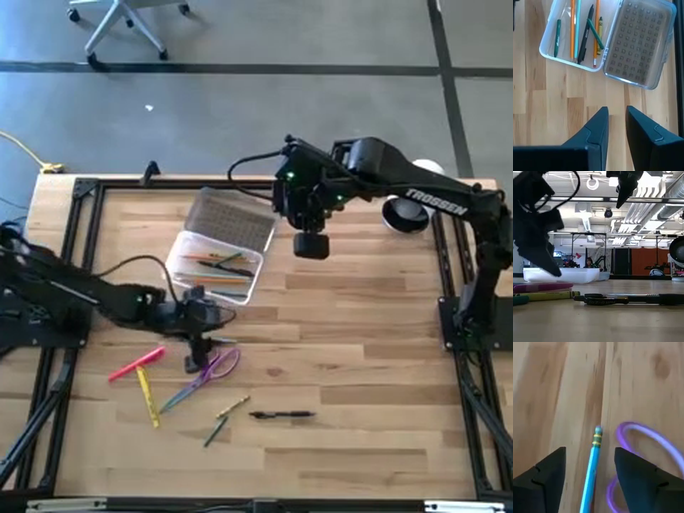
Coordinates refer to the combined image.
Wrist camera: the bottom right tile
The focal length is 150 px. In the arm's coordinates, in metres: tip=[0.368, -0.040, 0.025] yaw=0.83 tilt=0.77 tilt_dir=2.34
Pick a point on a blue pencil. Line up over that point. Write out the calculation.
Blue pencil: pixel (592, 460)
Spot straight below the gripper: (589, 461)
Error right in the picture ≈ 0.002 m
Error up in the picture ≈ 0.001 m
Picture right, in the arm's axes = (cos(yaw), sin(yaw)) = (cos(0.83), sin(0.83)) = (0.675, 0.738)
Picture up, in the arm's axes = (-sin(yaw), cos(yaw)) = (-0.738, 0.675)
Move = error right · picture right + error up · picture up = 0.002 · (0.675, 0.738) + 0.001 · (-0.738, 0.675) = (0.001, 0.002) m
Target = tip + move = (0.368, -0.040) + (0.001, 0.002) = (0.369, -0.038) m
Distance to move = √(0.001² + 0.002²) = 0.002 m
Lined up before the move (within 0.02 m)? 0.002 < 0.02, so yes
